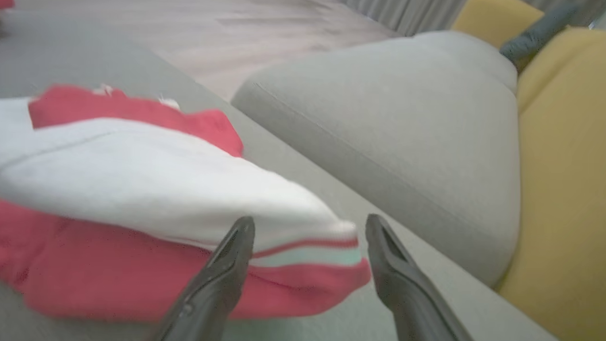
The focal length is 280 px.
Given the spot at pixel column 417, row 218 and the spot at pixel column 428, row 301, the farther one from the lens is the spot at pixel column 417, row 218.
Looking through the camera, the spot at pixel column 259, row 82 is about 52.7 centimeters away.
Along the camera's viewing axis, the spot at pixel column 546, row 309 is 34.1 centimeters out.
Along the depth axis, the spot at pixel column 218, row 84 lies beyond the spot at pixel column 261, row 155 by 86.4 centimeters.
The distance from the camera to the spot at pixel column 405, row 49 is 98.8 centimeters.
